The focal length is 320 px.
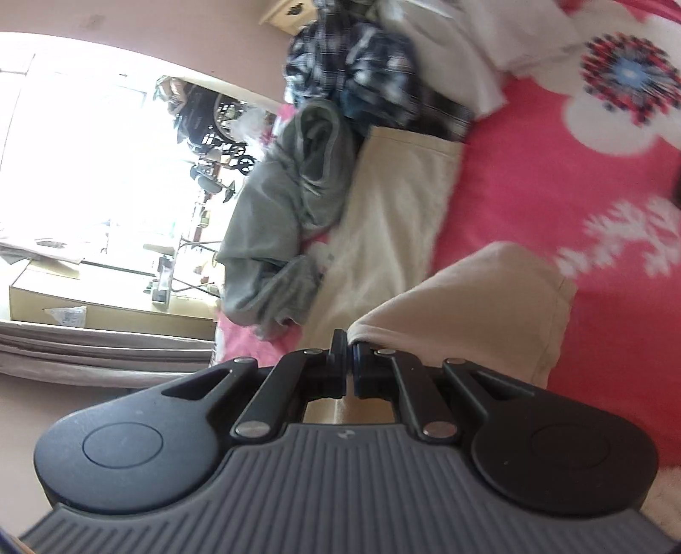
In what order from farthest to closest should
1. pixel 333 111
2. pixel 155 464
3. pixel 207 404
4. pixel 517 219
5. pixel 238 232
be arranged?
pixel 238 232 > pixel 333 111 > pixel 517 219 > pixel 207 404 > pixel 155 464

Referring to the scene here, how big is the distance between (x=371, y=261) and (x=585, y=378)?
0.295m

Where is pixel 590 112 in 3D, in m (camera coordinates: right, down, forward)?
(0.242, -0.168, 0.213)

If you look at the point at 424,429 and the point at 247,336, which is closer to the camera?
the point at 424,429

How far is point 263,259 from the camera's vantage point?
573 mm

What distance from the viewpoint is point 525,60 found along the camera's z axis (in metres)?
0.251

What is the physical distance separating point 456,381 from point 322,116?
1.502ft

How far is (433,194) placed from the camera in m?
0.346

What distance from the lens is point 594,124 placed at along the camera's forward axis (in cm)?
21.0

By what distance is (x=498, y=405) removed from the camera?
6.3 centimetres

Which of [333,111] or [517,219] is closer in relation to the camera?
[517,219]

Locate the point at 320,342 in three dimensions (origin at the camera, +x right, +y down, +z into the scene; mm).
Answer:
(-42, 93, 482)

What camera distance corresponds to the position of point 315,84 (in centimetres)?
41.5

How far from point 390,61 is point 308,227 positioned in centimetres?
29.2

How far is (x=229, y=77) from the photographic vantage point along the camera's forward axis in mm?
1452

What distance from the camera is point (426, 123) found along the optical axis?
0.352 metres

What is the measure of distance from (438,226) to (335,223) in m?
0.195
